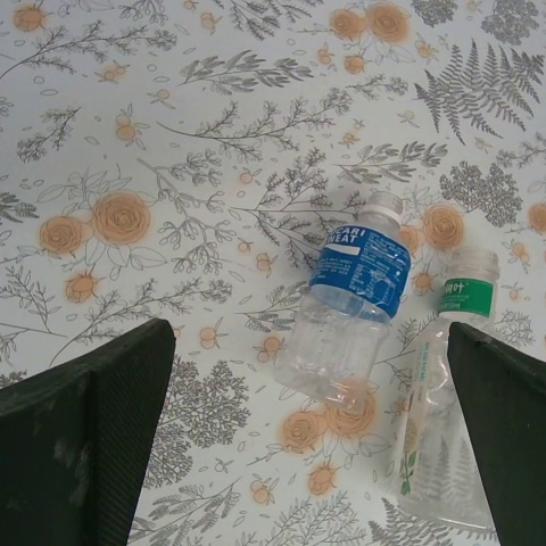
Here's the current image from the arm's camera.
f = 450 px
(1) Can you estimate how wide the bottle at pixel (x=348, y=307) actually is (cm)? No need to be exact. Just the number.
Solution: 6
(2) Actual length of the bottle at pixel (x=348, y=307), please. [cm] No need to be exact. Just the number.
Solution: 16
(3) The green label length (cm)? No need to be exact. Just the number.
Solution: 4
